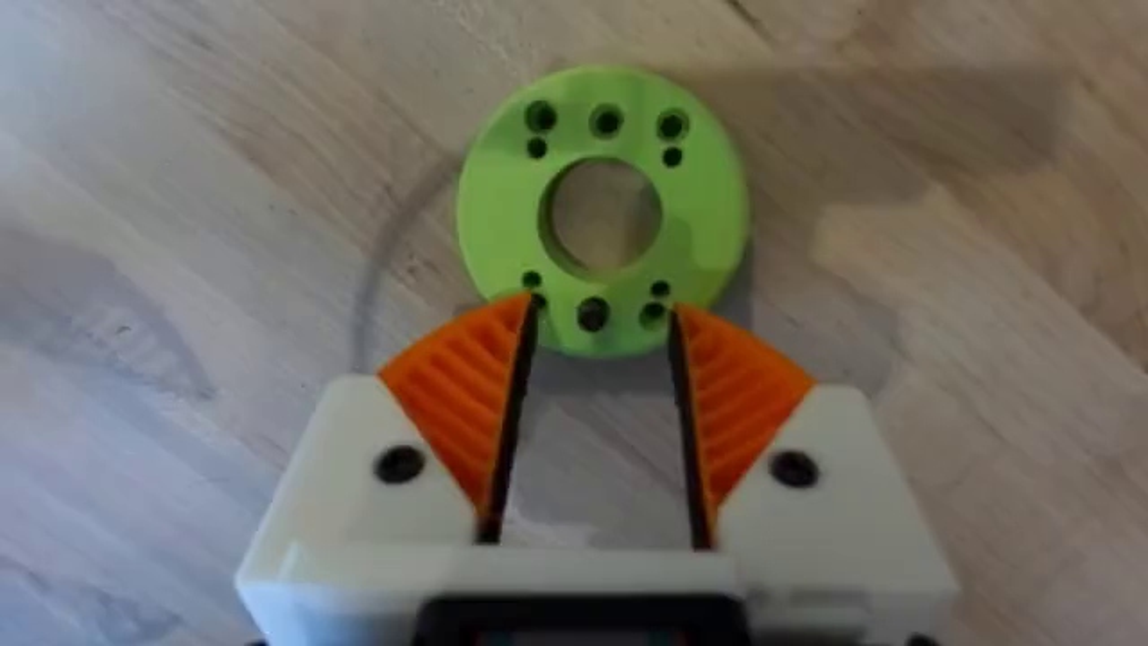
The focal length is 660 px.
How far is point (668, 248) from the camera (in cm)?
20.2
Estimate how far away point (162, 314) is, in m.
0.24
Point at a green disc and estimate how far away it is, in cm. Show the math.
Position in the image: (596, 113)
Endpoints: (492, 117), (714, 298)
Size in the image = √((714 − 492)² + (298 − 117)²) = 286 px
Real size ≈ 8.8 cm
Depth = focal length × real size ÷ size in the image = 660 × 8.8 ÷ 286 = 20.3 cm
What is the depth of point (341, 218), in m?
0.23
